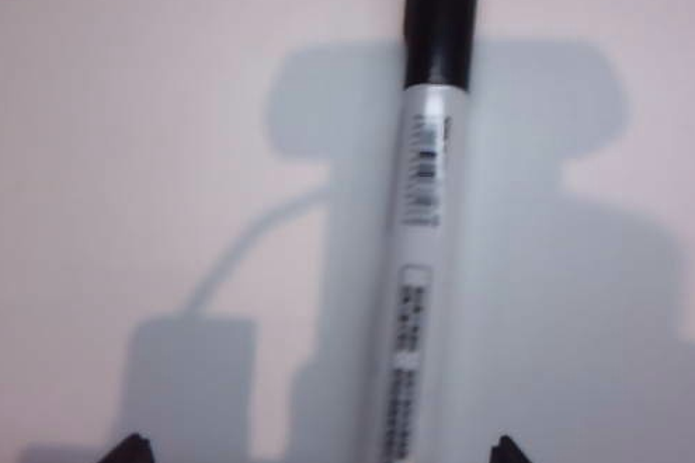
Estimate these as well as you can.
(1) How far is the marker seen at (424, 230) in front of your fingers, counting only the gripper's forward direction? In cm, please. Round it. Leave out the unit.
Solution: 5
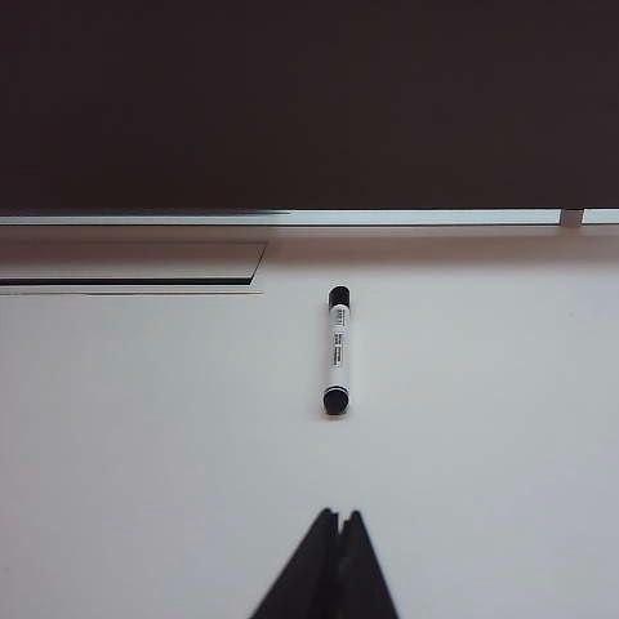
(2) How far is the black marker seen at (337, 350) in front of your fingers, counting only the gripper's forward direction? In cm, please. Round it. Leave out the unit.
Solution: 25
